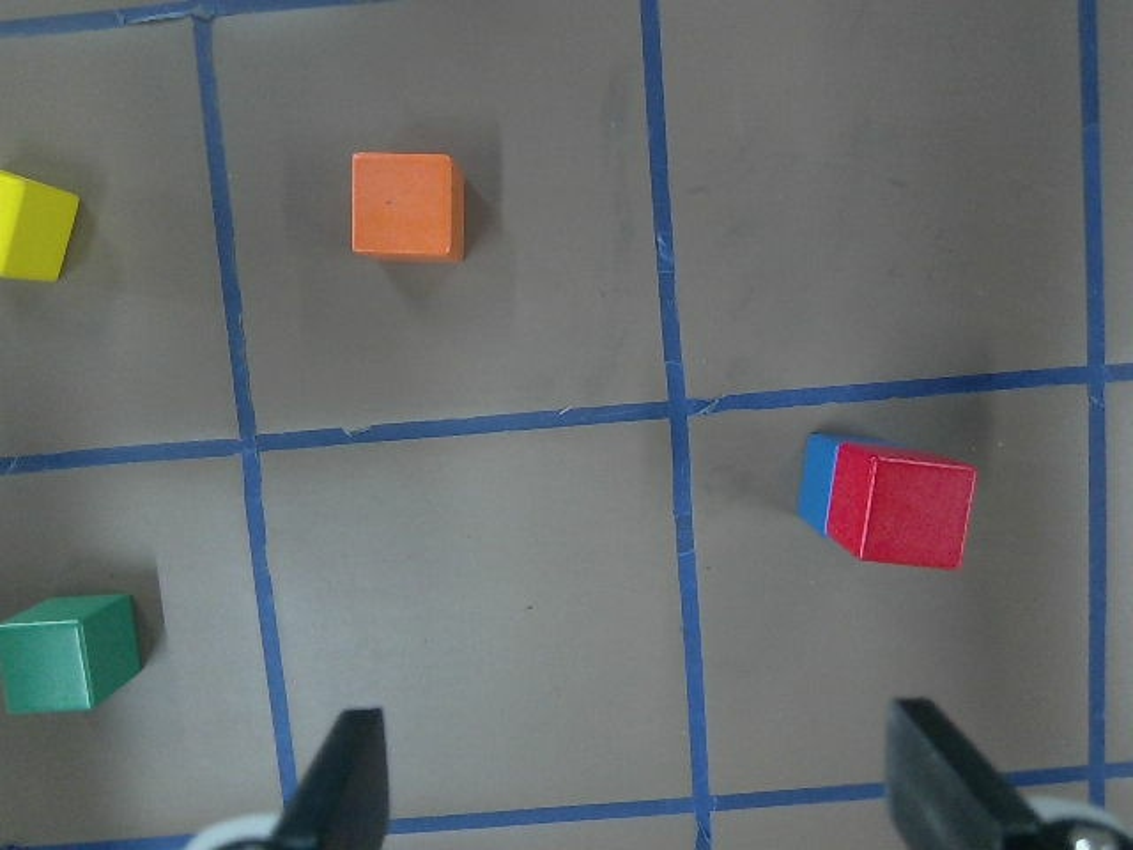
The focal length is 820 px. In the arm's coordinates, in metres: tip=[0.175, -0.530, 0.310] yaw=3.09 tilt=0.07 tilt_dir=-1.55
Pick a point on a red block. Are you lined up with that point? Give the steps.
Red block: at (903, 503)
Where the gripper would land: (596, 502)
Error right in the image ≈ 0.138 m
Error up in the image ≈ 0.009 m
Image right, in the arm's axes = (cos(yaw), sin(yaw)) = (cos(3.09), sin(3.09)) = (-0.999, 0.052)
Image up, in the arm's axes = (-sin(yaw), cos(yaw)) = (-0.052, -0.999)
Move = error right × image right + error up × image up = 0.138 × (-0.999, 0.052) + 0.009 × (-0.052, -0.999) = (-0.138, -0.002) m
Target = tip + move = (0.175, -0.530) + (-0.138, -0.002) = (0.037, -0.532) m
Length of the move = √((-0.138)² + (-0.002)²) = 0.138 m
Lined up (within 0.02 m)? 0.138 ≥ 0.02, so no
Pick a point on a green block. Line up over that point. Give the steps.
Green block: at (68, 650)
Where the gripper would land: (596, 502)
Error right in the image ≈ -0.280 m
Error up in the image ≈ -0.066 m
Image right, in the arm's axes = (cos(yaw), sin(yaw)) = (cos(3.09), sin(3.09)) = (-0.999, 0.052)
Image up, in the arm's axes = (-sin(yaw), cos(yaw)) = (-0.052, -0.999)
Move = error right × image right + error up × image up = -0.280 × (-0.999, 0.052) + (-0.066) × (-0.052, -0.999) = (0.283, 0.051) m
Target = tip + move = (0.175, -0.530) + (0.283, 0.051) = (0.458, -0.479) m
Length of the move = √(0.283² + 0.051²) = 0.288 m
Lined up before moving (within 0.02 m)? 0.288 ≥ 0.02, so no
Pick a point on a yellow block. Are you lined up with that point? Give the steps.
Yellow block: at (38, 213)
Where the gripper would land: (596, 502)
Error right in the image ≈ -0.286 m
Error up in the image ≈ 0.163 m
Image right, in the arm's axes = (cos(yaw), sin(yaw)) = (cos(3.09), sin(3.09)) = (-0.999, 0.052)
Image up, in the arm's axes = (-sin(yaw), cos(yaw)) = (-0.052, -0.999)
Move = error right × image right + error up × image up = -0.286 × (-0.999, 0.052) + 0.163 × (-0.052, -0.999) = (0.277, -0.178) m
Target = tip + move = (0.175, -0.530) + (0.277, -0.178) = (0.452, -0.708) m
Length of the move = √(0.277² + (-0.178)²) = 0.329 m
Lined up (within 0.02 m)? 0.329 ≥ 0.02, so no
